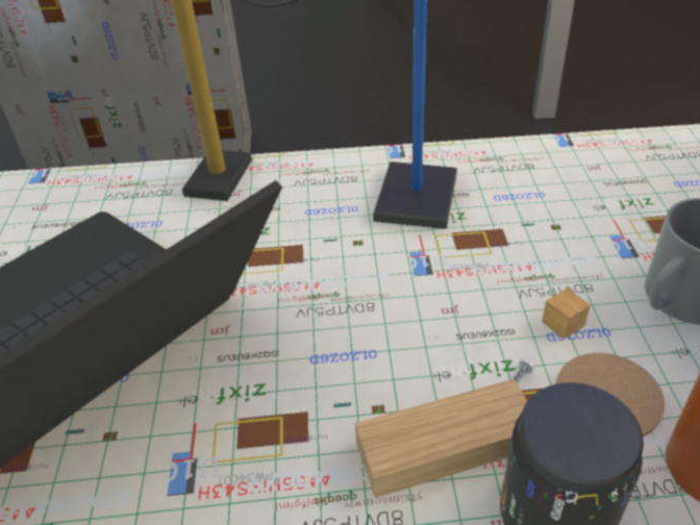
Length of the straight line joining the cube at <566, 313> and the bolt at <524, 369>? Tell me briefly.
The Euclidean distance from the cube at <566, 313> to the bolt at <524, 369> measures 2.7 in.
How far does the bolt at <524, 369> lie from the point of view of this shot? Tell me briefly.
The distance from the camera to the bolt at <524, 369> is 23.5 in.
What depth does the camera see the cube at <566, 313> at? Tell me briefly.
The cube at <566, 313> lies at roughly 24.3 in from the camera.
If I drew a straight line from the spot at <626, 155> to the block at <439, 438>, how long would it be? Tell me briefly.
Measured in 3D, the distance from the spot at <626, 155> to the block at <439, 438> is 20.2 in.
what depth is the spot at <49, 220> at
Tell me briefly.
From where the picture was taken, the spot at <49, 220> is about 31.8 in away.
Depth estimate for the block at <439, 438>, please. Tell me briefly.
The camera is separated from the block at <439, 438> by 20.8 in.
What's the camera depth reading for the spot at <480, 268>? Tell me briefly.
The range from the camera to the spot at <480, 268> is 28.0 in.
